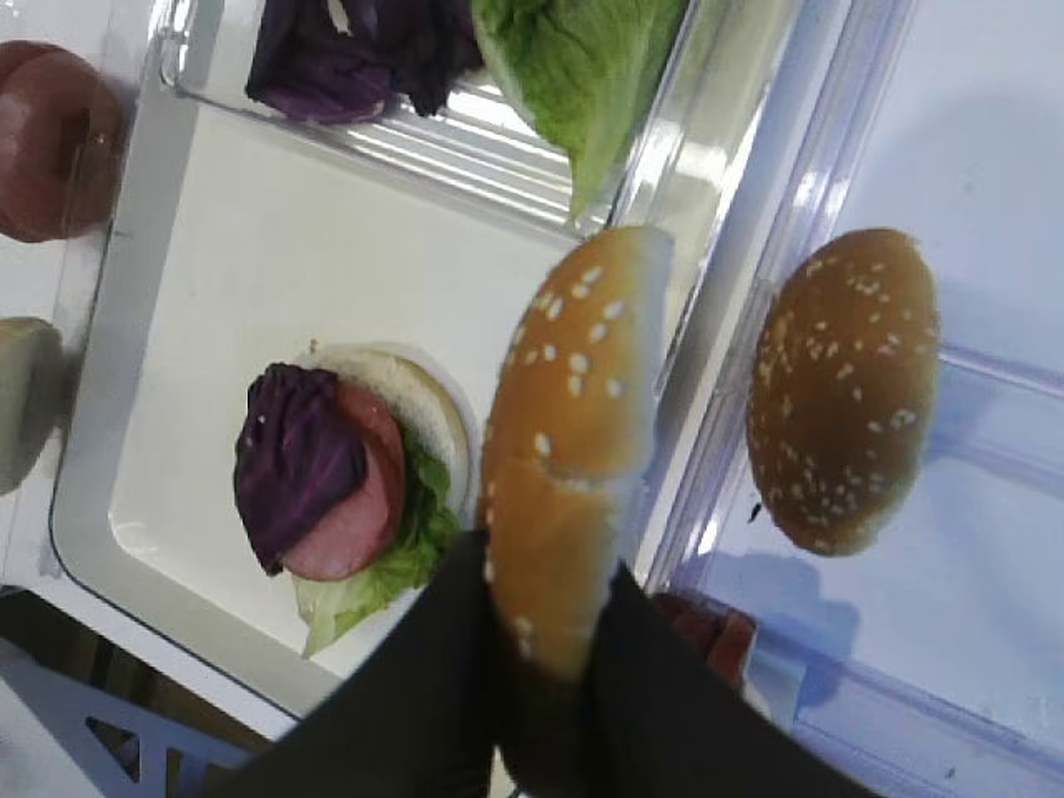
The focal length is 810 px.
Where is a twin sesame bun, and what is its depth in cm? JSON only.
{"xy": [571, 424], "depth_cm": 9.0}
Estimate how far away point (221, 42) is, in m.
0.357
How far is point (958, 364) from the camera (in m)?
0.257
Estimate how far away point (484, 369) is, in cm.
31.8
